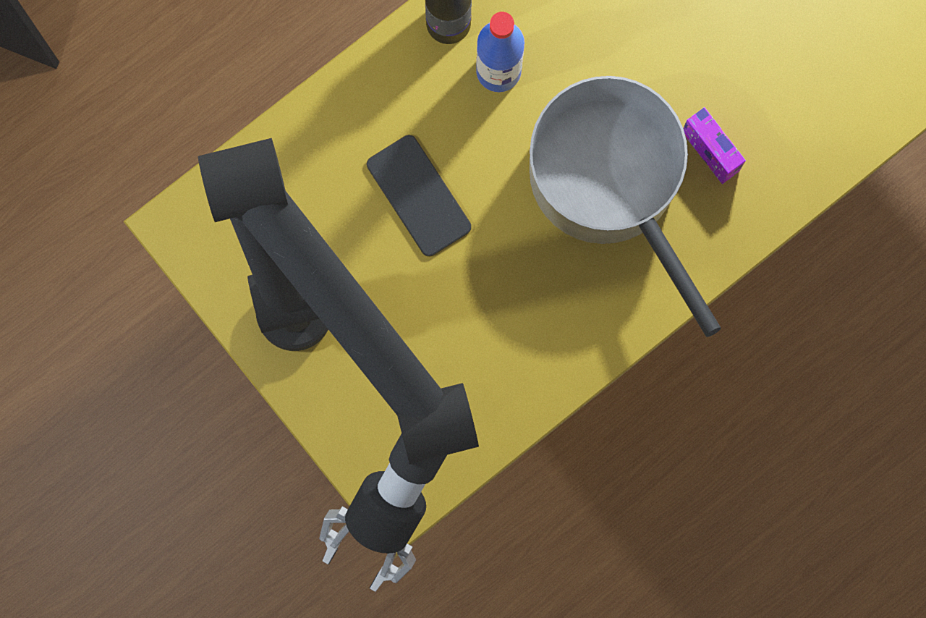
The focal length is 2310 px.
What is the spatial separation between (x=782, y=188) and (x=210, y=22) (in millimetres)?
1336

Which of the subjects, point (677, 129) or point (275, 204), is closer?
point (275, 204)

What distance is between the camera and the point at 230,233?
9.940 feet

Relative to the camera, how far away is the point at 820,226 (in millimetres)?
3956

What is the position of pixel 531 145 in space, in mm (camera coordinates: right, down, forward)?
(87, -208, 2930)

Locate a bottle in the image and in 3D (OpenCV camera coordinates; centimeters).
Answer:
(500, 53), at (4.7, -32.0, 289.8)

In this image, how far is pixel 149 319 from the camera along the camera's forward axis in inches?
154.73

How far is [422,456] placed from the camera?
2.57 m

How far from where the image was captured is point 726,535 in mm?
3879

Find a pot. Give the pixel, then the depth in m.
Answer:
(613, 170), 3.039 m

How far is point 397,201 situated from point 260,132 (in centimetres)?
20.5

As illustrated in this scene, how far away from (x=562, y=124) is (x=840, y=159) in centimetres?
36.9

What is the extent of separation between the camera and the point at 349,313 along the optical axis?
249.8 centimetres

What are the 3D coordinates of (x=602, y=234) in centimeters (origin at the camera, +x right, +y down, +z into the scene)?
(17.9, -9.5, 295.4)

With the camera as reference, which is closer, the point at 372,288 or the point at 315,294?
the point at 315,294

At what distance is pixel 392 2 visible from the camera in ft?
13.16

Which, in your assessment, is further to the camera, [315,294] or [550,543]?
[550,543]

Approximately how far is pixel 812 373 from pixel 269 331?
126.8 cm

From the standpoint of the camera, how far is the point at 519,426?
2.99 metres
